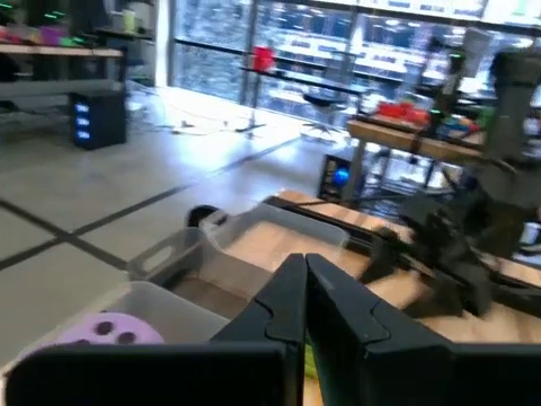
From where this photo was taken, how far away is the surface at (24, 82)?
295.4 cm
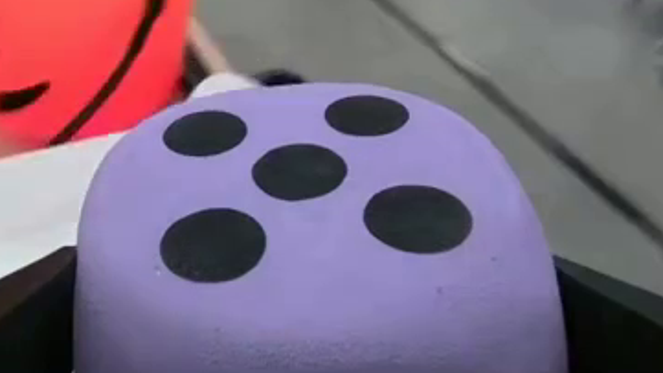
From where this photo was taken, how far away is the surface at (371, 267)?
8.3 cm
